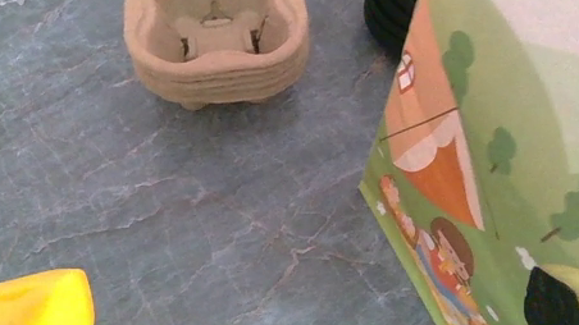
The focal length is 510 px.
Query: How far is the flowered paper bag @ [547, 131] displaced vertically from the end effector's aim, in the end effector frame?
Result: 0.6 centimeters up
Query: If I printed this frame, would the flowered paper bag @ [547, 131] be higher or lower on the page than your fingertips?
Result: Higher
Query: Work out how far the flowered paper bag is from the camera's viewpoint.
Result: About 13.8 centimeters
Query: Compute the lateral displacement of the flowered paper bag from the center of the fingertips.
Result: 6.7 centimeters to the right
